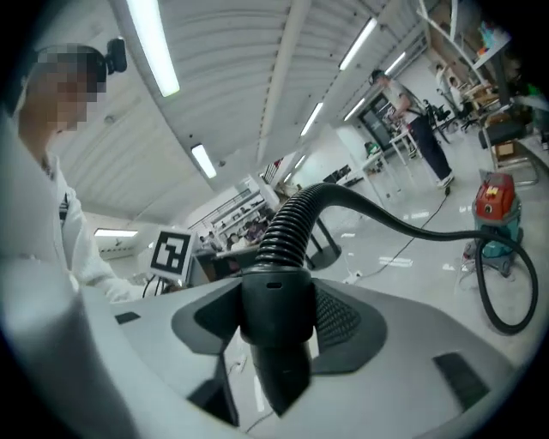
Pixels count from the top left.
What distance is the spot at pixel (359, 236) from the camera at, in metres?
1.6
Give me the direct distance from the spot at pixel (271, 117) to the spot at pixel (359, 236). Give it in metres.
3.0
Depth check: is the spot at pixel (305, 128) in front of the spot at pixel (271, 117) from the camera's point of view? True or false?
False.
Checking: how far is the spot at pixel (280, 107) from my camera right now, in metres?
2.6
